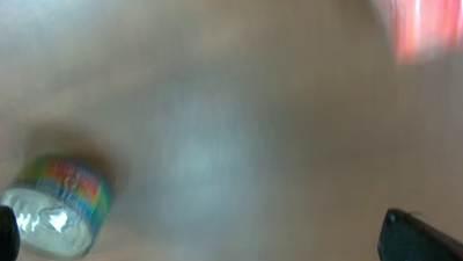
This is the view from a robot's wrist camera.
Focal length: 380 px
A gripper closing on the can at (57, 197) needs an opening of about 2.6 inches.
